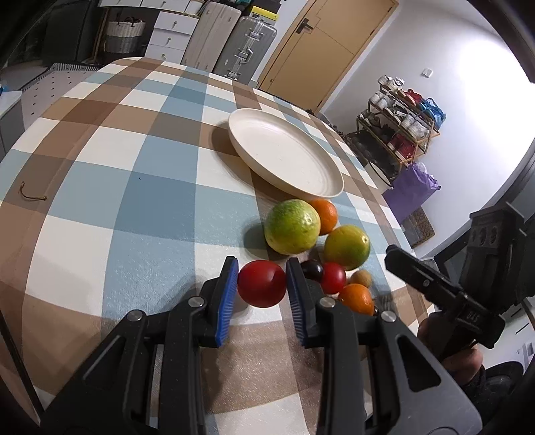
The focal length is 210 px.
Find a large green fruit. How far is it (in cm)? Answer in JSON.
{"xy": [292, 224], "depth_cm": 15.8}
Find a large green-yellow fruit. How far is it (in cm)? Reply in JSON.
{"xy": [346, 248], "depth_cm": 18.3}
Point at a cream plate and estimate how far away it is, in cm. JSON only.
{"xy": [277, 150], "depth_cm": 31.0}
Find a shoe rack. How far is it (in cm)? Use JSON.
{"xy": [420, 144], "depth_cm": 118.7}
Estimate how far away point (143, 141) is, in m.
0.19
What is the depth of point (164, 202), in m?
0.16
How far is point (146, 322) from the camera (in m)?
0.07
